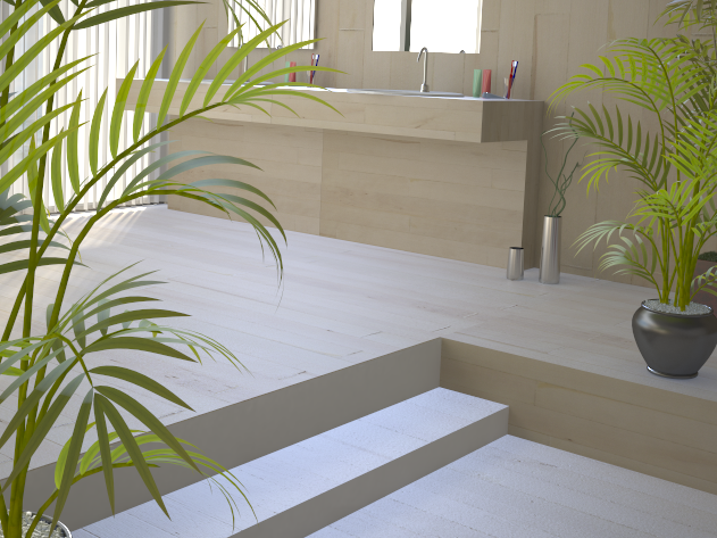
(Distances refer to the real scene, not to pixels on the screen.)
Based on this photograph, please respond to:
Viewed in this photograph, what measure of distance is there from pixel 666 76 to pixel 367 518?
1475 millimetres

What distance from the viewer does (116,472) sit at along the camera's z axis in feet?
7.84

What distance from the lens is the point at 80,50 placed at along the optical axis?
5.49m

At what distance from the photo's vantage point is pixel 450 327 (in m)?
3.55

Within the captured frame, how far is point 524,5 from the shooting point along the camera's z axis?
4.53m

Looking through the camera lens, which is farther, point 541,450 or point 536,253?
point 536,253

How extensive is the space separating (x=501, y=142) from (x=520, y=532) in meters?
2.32

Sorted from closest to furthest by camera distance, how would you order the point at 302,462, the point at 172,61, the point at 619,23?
the point at 302,462 → the point at 619,23 → the point at 172,61

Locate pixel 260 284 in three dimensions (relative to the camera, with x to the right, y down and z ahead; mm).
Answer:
(-394, 62, 4090)

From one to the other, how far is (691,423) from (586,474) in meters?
0.34

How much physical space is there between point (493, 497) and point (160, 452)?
1.69 m

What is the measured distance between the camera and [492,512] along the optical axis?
2718 millimetres

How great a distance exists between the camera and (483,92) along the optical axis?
4.47 meters

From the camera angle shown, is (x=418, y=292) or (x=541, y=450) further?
(x=418, y=292)

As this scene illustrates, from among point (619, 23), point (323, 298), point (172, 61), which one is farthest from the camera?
point (172, 61)

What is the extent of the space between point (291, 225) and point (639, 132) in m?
2.70

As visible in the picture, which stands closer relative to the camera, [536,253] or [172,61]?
[536,253]

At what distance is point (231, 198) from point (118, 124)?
0.65ft

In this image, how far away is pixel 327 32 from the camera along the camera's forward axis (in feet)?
17.3

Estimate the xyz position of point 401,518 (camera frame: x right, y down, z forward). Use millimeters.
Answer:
(112, 638, 2666)

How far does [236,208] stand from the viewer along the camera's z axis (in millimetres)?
1230

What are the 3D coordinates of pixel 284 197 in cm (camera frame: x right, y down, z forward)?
(-40, -39, 544)

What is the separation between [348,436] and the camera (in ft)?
9.70
